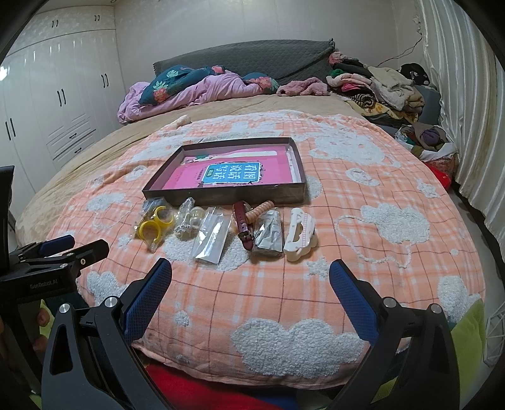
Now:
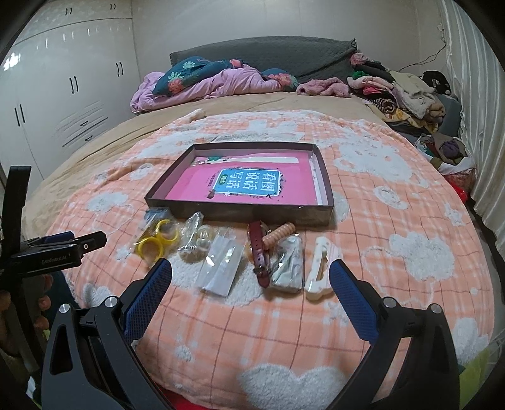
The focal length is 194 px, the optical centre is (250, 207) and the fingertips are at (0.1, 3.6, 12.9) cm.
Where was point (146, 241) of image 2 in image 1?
[146, 224]
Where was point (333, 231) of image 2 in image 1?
[307, 206]
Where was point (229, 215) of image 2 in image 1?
[216, 199]
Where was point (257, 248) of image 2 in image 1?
[241, 222]
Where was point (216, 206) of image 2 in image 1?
[204, 191]
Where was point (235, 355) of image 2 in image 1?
[227, 313]
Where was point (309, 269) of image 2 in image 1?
[287, 235]
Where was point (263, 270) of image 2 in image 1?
[246, 234]
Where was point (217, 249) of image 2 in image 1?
[208, 224]
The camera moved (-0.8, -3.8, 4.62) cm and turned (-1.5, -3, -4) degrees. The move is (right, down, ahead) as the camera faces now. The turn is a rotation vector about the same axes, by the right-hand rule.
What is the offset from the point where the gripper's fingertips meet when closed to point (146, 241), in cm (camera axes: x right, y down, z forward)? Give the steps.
Match in image 1: (146, 224)
Lens distortion: too large to triangulate
Depth by eye ≈ 23.7 cm
Right of the camera ≈ -14.3 cm
Down from the camera ≈ 4.7 cm
From the fingertips = (right, down, depth) - fingertips = (-14.3, 4.7, 23.7) - (0.1, 3.6, 12.9) = (-14.4, 1.1, 10.8) cm
Between the fingers? no
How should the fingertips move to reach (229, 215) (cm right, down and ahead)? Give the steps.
Match in image 1: (216, 199)
Lens distortion: small
Corrected for the turn = (216, 199) rotated by (1.5, 3, 4) degrees = (227, 192)
Parallax in y = 192 - 215 = -23 px
Pixels from centre = 192 - 207 = -15 px
Depth = (focal length * move down - pixels from centre * move ahead) / parallax = (194 * (-3.8) - (-15) * 4.62) / (-23) = (-737.2 - (-69.3)) / (-23) = -667.9 / (-23) = 29.0 cm
Right of the camera = (x - centre x) * depth / focal length = (229 - 250) * 29.0 / 194 = -3.1 cm
Down from the camera = (y - centre y) * depth / focal length = (215 - 207) * 29.0 / 194 = 1.2 cm
From the fingertips = (right, down, depth) - fingertips = (-3.1, 1.2, 29.0) - (0.1, 3.6, 12.9) = (-3.2, -2.4, 16.1) cm
Between the fingers? no
